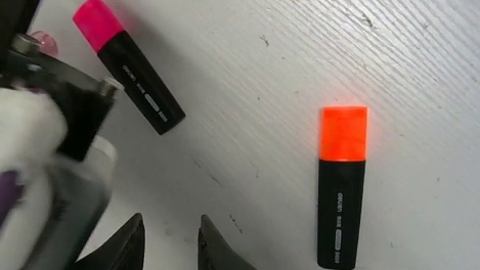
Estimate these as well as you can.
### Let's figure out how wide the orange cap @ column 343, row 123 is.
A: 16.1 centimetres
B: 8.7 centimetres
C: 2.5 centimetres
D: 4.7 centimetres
C: 2.5 centimetres

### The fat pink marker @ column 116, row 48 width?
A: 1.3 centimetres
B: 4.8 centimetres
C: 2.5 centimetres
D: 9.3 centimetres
C: 2.5 centimetres

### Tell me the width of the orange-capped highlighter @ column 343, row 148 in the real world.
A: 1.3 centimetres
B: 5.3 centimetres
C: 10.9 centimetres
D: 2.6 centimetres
D: 2.6 centimetres

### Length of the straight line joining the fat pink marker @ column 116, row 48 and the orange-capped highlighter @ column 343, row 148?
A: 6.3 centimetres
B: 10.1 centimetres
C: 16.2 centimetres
C: 16.2 centimetres

